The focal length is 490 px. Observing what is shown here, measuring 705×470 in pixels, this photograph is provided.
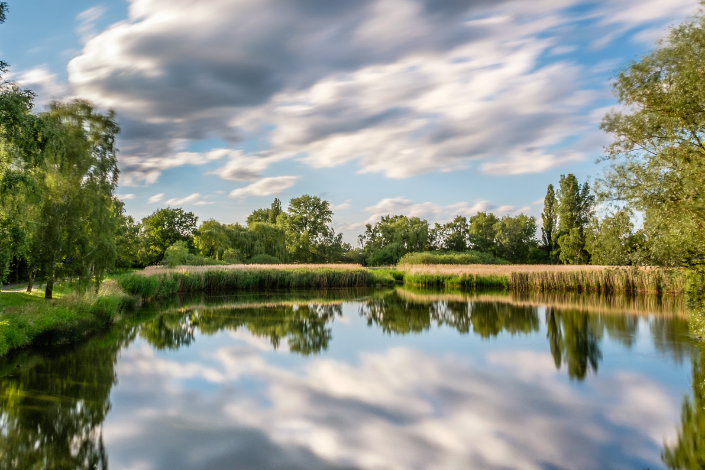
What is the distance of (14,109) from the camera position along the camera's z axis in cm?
1044

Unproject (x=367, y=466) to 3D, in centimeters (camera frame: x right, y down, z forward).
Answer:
(21, 351, 772)

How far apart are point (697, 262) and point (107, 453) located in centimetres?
1117

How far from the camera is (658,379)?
42.5ft

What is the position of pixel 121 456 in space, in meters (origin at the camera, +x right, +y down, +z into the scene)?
(-3.76, 3.57, 8.06)

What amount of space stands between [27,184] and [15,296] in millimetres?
8939

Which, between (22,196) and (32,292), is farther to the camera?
(32,292)

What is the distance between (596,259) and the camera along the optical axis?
14.8 meters

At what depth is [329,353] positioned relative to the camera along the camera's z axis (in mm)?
16554

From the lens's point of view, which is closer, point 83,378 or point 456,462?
point 456,462

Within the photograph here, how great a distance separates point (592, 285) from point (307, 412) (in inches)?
1176

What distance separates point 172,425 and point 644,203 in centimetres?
1061

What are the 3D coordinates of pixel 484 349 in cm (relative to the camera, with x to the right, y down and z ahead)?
(441, 383, 1713)

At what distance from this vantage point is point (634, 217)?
444 inches

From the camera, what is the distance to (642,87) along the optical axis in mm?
10704

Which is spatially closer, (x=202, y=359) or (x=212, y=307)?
(x=202, y=359)

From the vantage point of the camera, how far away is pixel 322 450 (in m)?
8.41

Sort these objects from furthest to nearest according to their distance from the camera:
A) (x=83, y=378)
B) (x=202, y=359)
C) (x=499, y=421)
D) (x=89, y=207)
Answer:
1. (x=89, y=207)
2. (x=202, y=359)
3. (x=83, y=378)
4. (x=499, y=421)

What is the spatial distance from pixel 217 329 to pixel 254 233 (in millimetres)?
36883

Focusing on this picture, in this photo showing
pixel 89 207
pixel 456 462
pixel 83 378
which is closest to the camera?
pixel 456 462

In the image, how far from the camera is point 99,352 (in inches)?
615

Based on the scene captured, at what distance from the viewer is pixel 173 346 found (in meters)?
17.3

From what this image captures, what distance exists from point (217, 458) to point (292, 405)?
116 inches
